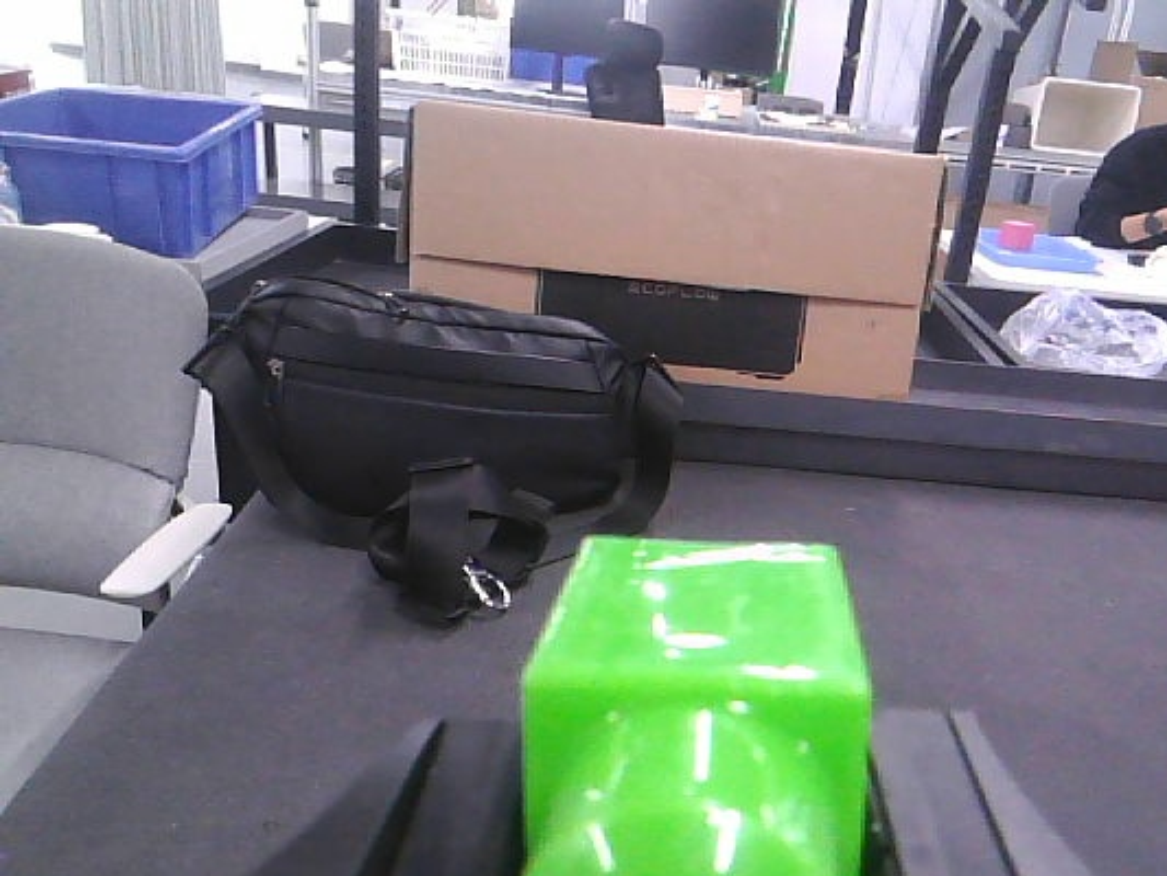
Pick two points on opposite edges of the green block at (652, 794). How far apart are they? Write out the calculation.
Real size ~ 2.8 cm
Edge pixels: (527, 788), (863, 806)
Size in the image = sqrt((863 - 527)**2 + (806 - 788)**2) = 336 px
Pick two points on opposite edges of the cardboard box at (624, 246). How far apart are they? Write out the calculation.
Real size ~ 43.9 cm
Edge pixels: (411, 223), (924, 280)
Size in the image = sqrt((924 - 411)**2 + (280 - 223)**2) = 516 px
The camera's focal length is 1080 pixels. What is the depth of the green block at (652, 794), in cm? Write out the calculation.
Distance = focal length * real size / size in the image = 1080 * 2.8 / 336 = 9.0 cm
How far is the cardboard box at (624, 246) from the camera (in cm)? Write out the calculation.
Distance = focal length * real size / size in the image = 1080 * 43.9 / 516 = 91.9 cm
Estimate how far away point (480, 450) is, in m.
0.810
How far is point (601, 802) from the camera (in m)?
0.084
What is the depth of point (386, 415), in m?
0.792
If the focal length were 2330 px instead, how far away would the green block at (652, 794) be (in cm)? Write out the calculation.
Distance = focal length * real size / size in the image = 2330 * 2.8 / 336 = 19.4 cm
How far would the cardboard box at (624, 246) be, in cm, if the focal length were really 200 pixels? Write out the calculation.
Distance = focal length * real size / size in the image = 200 * 43.9 / 516 = 17.0 cm
